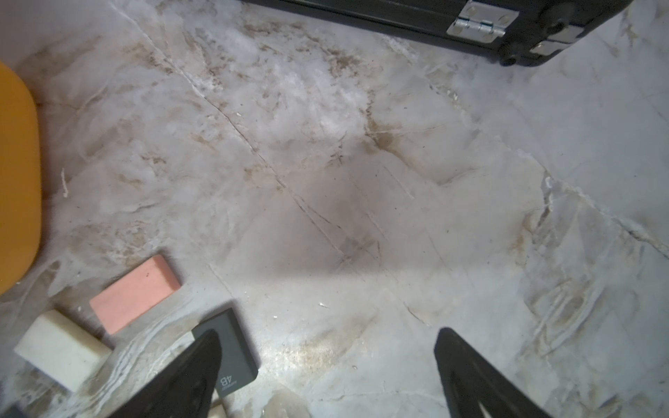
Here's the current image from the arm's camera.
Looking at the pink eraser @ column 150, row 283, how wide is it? 0.024 meters
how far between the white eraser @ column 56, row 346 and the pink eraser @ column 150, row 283 0.061 meters
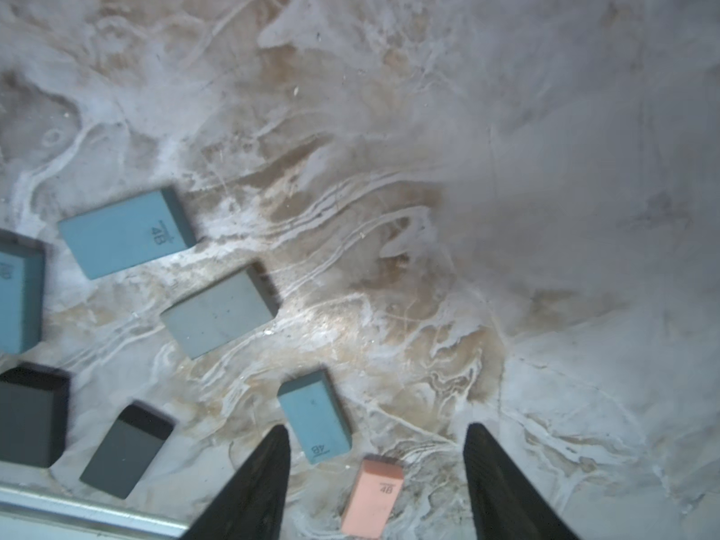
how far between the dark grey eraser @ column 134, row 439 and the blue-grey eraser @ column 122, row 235 0.097 meters
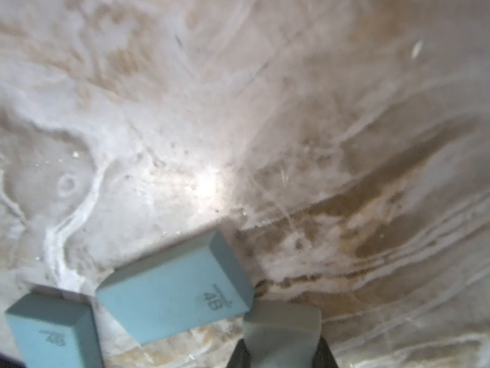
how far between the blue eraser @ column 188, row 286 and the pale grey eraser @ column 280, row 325 0.031 meters
